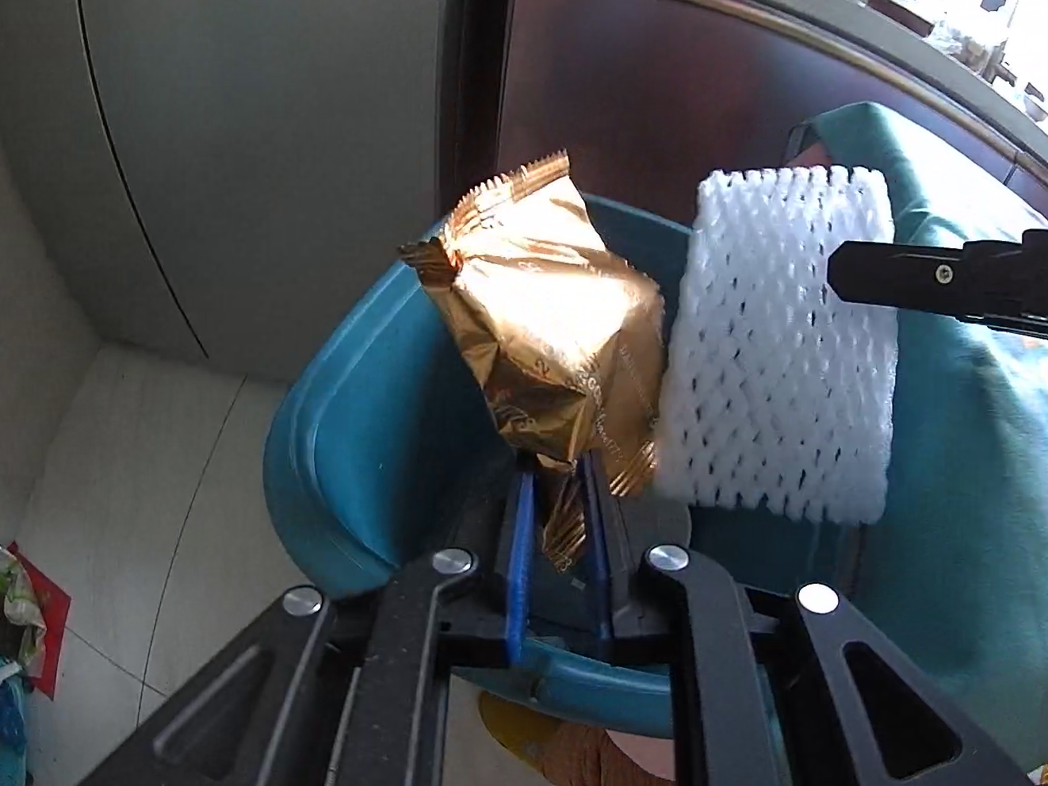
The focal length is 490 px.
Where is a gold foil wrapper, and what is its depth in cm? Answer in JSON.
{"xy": [554, 323], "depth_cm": 11.9}
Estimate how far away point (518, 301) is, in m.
0.115
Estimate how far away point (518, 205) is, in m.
0.134
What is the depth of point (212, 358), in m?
0.794
